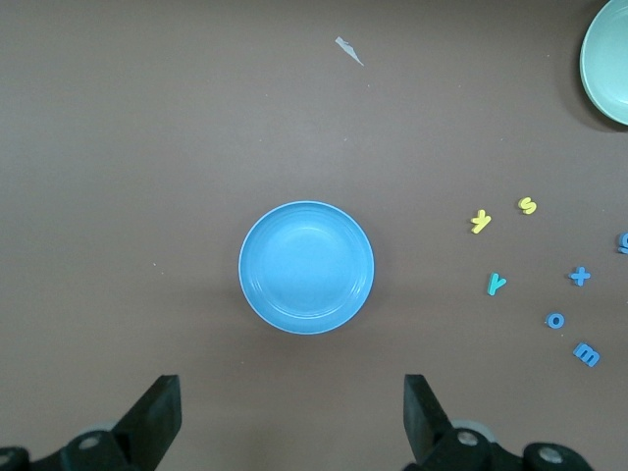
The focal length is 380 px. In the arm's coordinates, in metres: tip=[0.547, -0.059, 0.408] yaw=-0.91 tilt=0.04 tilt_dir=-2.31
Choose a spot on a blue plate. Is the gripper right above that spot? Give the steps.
Blue plate: pixel (306, 254)
Going straight down, the gripper lands at: (308, 247)
Gap right in the picture ≈ -0.003 m
Gap up in the picture ≈ -0.010 m
Picture right, in the arm's axes = (cos(yaw), sin(yaw)) = (cos(-0.91), sin(-0.91)) = (0.614, -0.790)
Picture up, in the arm's axes = (-sin(yaw), cos(yaw)) = (0.790, 0.614)
Move = gap right · picture right + gap up · picture up = -0.003 · (0.614, -0.790) + (-0.010) · (0.790, 0.614) = (-0.010, -0.004) m
Target = tip + move = (0.547, -0.059) + (-0.010, -0.004) = (0.537, -0.063) m
Distance to move = √((-0.010)² + (-0.004)²) = 0.011 m
Lined up (within 0.02 m)? 0.011 < 0.02, so yes
